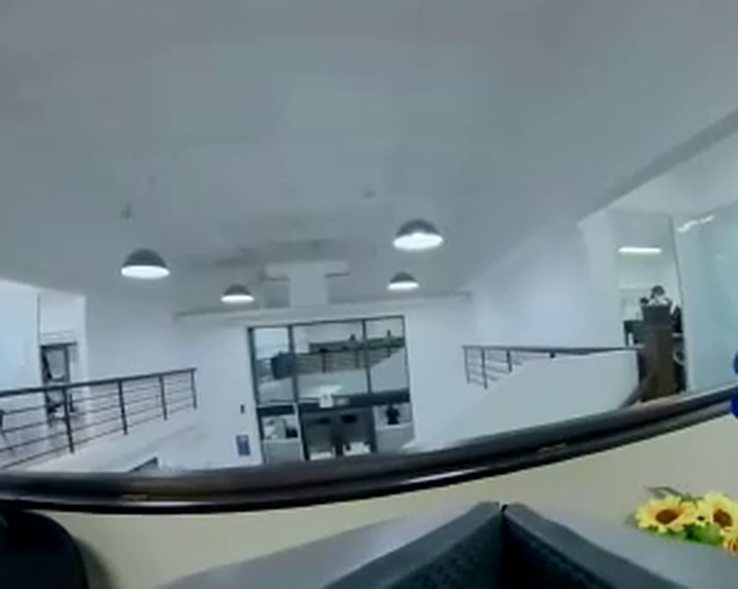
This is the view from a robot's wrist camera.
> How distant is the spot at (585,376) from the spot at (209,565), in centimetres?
The distance is about 222.8 centimetres.
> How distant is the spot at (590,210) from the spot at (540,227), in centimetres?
The distance is about 69.9 centimetres.
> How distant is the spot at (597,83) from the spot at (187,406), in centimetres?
The distance is about 687.3 centimetres.
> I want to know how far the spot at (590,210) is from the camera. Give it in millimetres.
That's 2742 millimetres.
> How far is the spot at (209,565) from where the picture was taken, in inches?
About 19.2 inches.
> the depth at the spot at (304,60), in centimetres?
It's about 288.2 centimetres away.
